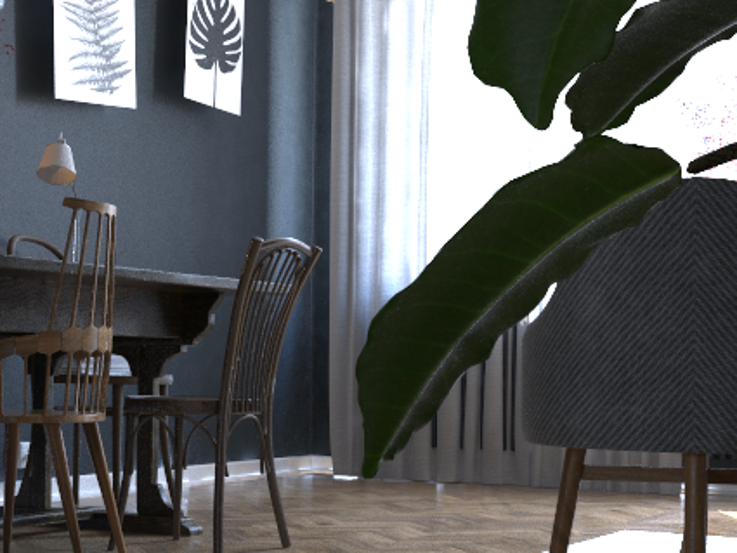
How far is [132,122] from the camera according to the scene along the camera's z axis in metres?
5.88

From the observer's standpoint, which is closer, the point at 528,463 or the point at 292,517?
the point at 292,517

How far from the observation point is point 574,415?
2670 millimetres

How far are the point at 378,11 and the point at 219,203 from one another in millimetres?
1148

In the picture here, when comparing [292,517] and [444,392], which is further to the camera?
[292,517]

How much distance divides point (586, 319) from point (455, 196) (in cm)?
394

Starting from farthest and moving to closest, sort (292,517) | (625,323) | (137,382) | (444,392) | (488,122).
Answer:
(488,122), (292,517), (137,382), (625,323), (444,392)

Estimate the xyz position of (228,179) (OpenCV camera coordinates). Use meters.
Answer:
(-0.59, -0.40, 6.47)

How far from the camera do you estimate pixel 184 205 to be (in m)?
6.18

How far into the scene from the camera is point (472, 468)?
646cm

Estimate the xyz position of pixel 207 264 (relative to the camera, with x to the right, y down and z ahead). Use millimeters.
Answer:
(-662, -48, 6317)

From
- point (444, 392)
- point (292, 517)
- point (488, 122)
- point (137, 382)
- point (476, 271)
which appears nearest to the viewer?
point (476, 271)

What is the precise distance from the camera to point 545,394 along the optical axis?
108 inches

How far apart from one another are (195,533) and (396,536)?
0.58m

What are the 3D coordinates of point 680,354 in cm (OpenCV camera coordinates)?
(52, 13, 256)

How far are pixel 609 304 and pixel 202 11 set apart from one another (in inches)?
150

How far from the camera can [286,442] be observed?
6860mm

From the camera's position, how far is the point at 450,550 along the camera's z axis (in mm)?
4097

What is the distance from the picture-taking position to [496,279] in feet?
1.90

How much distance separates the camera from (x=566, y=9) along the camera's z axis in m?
0.37

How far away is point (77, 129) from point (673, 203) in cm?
344

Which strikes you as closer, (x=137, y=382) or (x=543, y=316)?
(x=543, y=316)

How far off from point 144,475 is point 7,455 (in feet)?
2.82
